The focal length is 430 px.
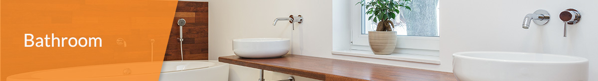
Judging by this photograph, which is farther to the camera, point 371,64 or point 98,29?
point 98,29

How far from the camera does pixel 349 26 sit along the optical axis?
92.8 inches

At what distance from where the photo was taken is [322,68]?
179 cm

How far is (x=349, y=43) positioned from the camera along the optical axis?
2.35 m

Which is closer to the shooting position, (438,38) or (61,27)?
(438,38)

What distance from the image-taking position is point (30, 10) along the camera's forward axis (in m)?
2.92

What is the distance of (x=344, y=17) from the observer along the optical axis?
230 centimetres

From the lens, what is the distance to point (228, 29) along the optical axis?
10.3 feet

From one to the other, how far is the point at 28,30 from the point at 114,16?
56 cm

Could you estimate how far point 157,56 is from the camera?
3387 mm

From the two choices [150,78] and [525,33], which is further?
[150,78]

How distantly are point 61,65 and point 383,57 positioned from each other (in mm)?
2339

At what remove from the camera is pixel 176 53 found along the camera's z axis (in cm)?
343

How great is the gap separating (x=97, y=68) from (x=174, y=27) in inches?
24.4

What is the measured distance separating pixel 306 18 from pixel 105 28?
66.4 inches

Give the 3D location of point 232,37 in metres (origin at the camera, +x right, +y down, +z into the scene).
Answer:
(-0.47, -0.02, 3.09)

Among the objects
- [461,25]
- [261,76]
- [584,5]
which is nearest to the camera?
[584,5]

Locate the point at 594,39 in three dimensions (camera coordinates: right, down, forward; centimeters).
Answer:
(90, 0, 132)

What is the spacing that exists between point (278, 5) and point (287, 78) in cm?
44

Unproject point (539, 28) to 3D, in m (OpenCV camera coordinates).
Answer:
(0.81, -0.04, 1.46)

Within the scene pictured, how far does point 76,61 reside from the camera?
10.2ft

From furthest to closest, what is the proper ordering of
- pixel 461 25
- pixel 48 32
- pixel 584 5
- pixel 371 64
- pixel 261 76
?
pixel 48 32
pixel 261 76
pixel 371 64
pixel 461 25
pixel 584 5

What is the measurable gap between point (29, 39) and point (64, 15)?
0.87 feet
